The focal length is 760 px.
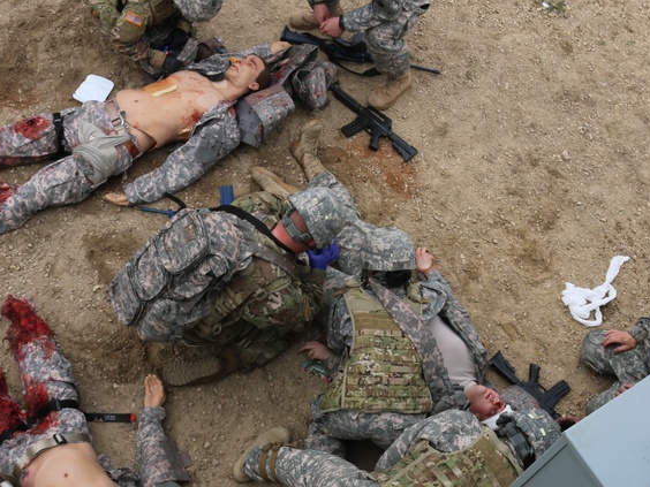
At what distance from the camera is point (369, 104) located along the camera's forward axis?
6227 mm

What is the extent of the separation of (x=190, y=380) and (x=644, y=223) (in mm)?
3650

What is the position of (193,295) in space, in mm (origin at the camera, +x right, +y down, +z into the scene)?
(-752, 297, 4321)

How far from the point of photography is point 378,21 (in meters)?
5.89

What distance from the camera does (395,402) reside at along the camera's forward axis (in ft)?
14.1

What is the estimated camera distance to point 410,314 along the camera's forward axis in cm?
462

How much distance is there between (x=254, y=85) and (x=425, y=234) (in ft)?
5.62

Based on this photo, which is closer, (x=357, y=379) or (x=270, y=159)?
(x=357, y=379)

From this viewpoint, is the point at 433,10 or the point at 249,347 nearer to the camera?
the point at 249,347

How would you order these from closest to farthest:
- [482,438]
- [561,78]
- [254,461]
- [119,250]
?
[482,438]
[254,461]
[119,250]
[561,78]

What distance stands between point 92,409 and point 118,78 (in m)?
2.73

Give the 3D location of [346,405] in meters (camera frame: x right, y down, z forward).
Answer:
(0.12, 0.92, 4.27)

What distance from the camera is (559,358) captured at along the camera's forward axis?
17.3 ft

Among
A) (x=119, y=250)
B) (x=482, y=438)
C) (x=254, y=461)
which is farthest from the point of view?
(x=119, y=250)

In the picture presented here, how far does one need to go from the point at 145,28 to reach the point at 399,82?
2040 millimetres

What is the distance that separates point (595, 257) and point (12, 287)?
13.7 feet

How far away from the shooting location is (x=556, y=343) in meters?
5.33

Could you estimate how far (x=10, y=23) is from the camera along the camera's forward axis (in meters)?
6.30

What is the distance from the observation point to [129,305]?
453 centimetres

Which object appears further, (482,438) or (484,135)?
(484,135)

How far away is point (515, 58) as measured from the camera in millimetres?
6668

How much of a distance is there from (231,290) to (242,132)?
1.70 metres

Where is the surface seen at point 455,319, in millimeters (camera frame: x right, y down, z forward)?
(859, 501, 4993)
